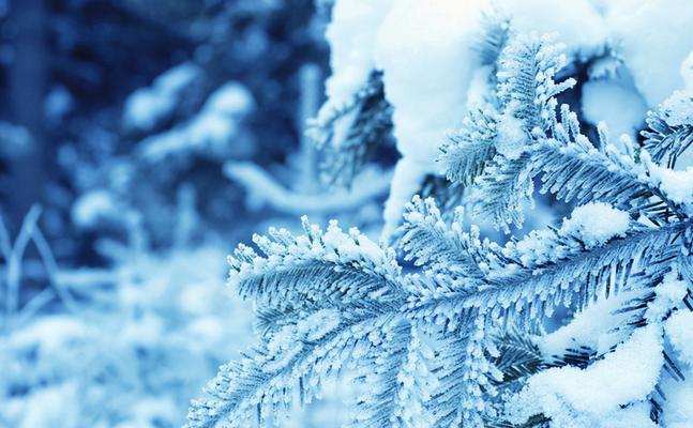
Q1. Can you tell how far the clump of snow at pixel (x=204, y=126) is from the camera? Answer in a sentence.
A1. The camera sees the clump of snow at pixel (x=204, y=126) at a depth of 6.6 ft.

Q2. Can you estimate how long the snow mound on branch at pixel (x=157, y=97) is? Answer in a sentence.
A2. The longest visible dimension of the snow mound on branch at pixel (x=157, y=97) is 0.7 ft.

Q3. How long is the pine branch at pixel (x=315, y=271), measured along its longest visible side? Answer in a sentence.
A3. A ruler laid along the pine branch at pixel (x=315, y=271) would read about 0.3 ft.

